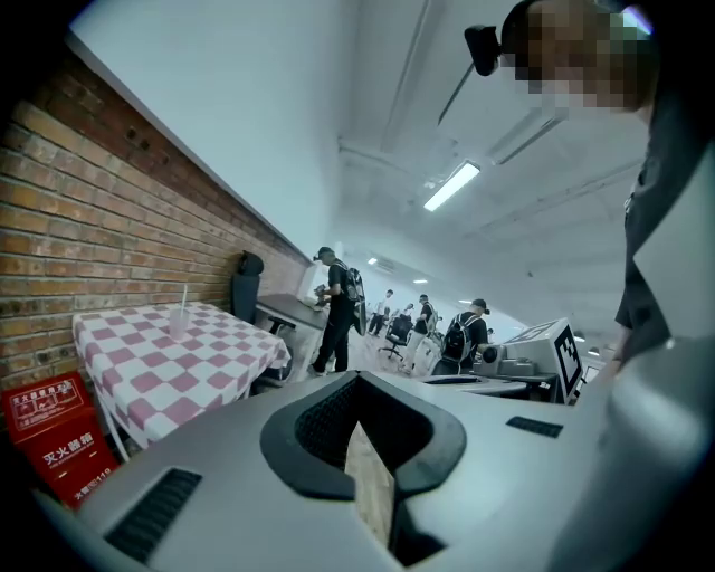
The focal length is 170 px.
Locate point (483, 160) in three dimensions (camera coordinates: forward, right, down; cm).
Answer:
(124.4, 129.0, -130.0)

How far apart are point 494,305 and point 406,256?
9.032 ft

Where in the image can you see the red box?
[44,429]

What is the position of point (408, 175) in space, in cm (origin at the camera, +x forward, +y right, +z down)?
(194.3, 67.4, -146.7)

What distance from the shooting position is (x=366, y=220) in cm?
338.8

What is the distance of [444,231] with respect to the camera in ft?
11.27

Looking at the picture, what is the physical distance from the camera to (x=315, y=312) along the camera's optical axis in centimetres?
212.7

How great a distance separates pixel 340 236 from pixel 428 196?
6.100 feet

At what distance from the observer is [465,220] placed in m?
3.01

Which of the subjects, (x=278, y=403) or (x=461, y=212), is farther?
(x=461, y=212)

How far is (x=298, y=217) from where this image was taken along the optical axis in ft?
5.41

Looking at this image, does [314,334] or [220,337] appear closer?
[220,337]

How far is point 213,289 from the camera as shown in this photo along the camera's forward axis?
0.97 metres

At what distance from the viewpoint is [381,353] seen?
152.33 inches

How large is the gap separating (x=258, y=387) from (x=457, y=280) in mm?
4082

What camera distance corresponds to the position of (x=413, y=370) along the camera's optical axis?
3337 mm

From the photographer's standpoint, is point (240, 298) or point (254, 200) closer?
point (254, 200)

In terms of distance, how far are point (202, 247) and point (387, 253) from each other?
3.15m
